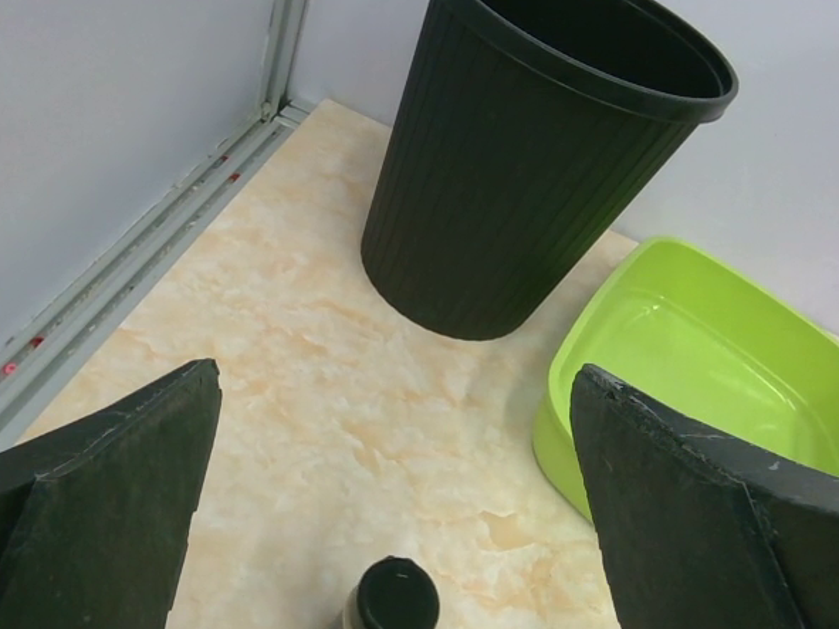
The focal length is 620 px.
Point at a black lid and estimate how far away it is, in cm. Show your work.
Pixel: (398, 594)
Edge pixels: (357, 598), (437, 598)
Apparent size = 437 − 357 = 80 px
True size ≈ 3.9 cm
Depth = focal length × true size / apparent size = 620 × 3.9 / 80 = 30.2 cm
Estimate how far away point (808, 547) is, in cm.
6.3
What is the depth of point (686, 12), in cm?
61.2
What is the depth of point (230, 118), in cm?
71.9
